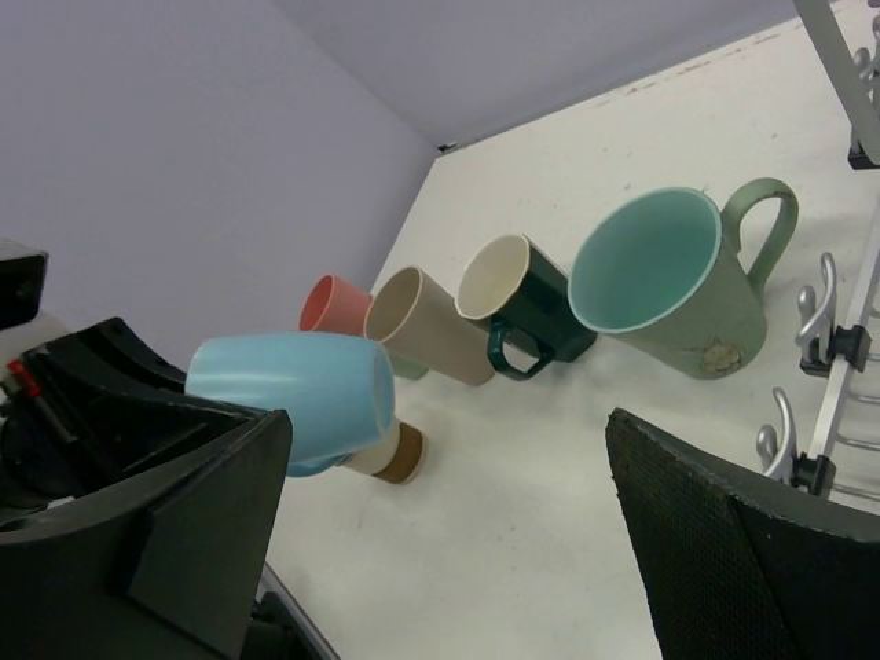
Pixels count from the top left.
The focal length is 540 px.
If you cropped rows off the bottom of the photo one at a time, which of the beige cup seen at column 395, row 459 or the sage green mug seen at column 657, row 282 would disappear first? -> the beige cup
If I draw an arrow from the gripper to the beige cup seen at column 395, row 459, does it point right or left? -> left
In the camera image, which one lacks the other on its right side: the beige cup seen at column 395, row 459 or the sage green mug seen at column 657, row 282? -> the sage green mug
